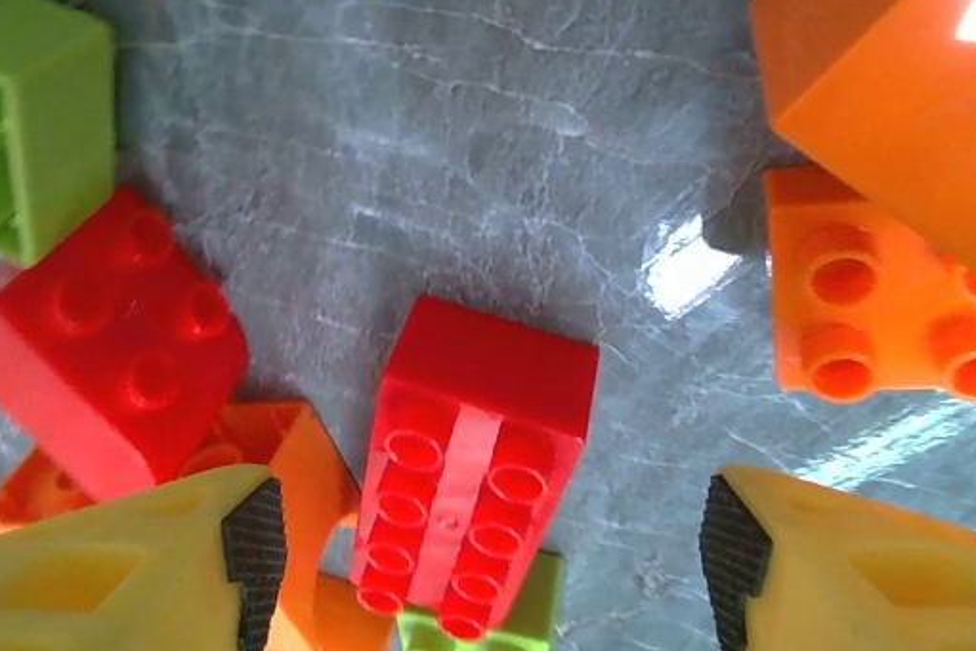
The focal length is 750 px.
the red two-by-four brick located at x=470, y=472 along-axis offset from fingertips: 1.8 centimeters
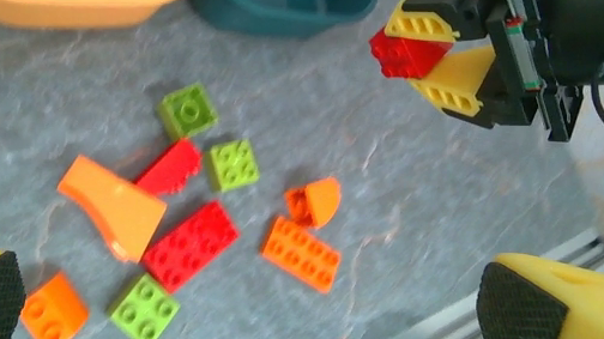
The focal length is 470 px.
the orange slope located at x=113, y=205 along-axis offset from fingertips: 15.9 centimeters
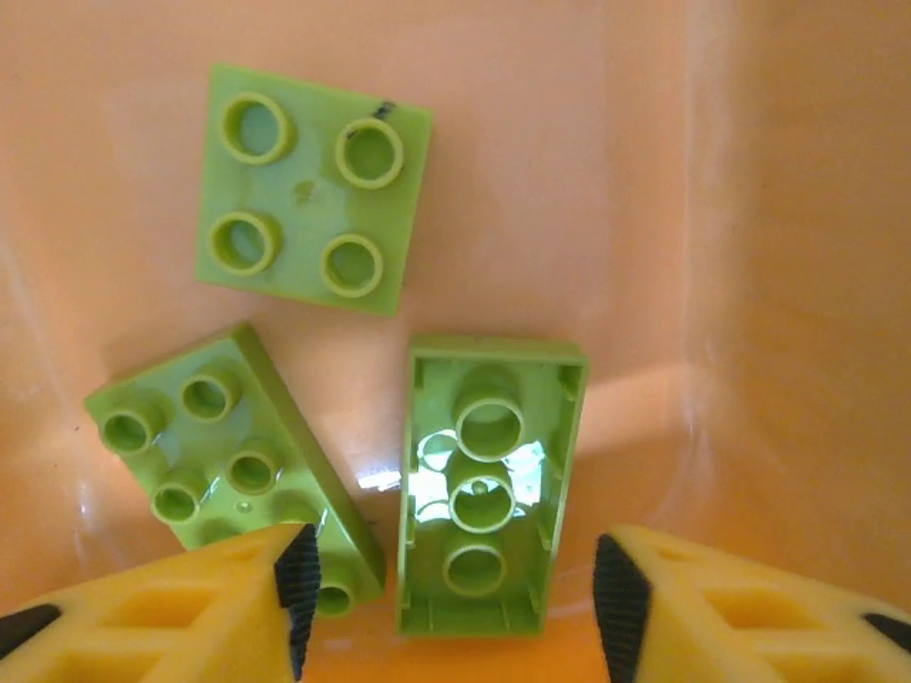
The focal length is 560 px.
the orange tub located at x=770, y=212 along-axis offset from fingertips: 2.8 centimeters
